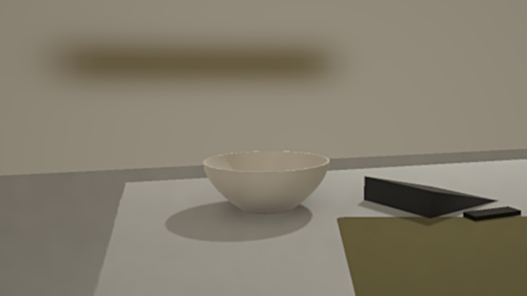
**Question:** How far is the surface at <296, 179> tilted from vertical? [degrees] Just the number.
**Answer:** 19

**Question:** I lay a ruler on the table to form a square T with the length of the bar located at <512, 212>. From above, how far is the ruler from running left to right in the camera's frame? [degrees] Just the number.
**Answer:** 73

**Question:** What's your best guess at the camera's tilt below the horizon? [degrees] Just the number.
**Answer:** 8

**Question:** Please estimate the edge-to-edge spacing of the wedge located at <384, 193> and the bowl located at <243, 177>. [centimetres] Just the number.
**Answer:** 5.1

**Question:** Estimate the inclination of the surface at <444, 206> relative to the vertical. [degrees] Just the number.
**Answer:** 0

